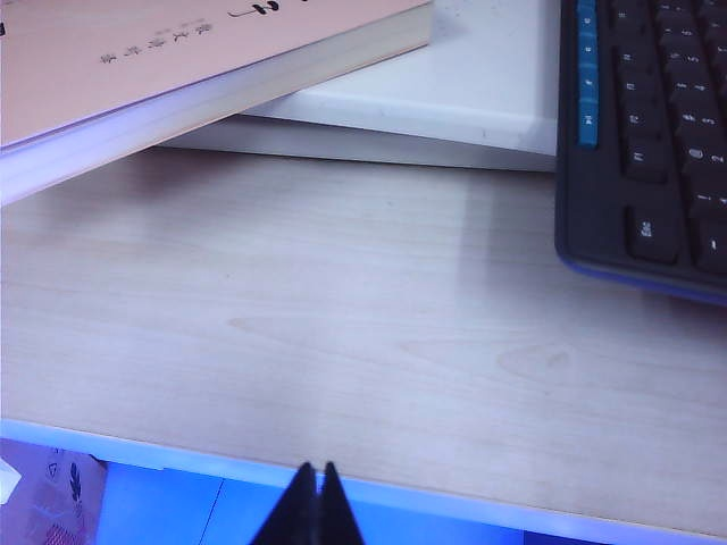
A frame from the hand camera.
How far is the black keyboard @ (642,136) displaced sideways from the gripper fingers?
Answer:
Looks like 0.100m right.
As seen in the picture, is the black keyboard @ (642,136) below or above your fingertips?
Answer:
The black keyboard @ (642,136) appears above the fingertips in the picture.
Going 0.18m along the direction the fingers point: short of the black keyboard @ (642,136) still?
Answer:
No
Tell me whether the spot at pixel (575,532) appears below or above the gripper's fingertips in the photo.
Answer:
In the photo, the spot at pixel (575,532) is below the gripper's fingertips.
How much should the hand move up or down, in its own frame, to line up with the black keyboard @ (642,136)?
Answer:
Just 0.028m up.
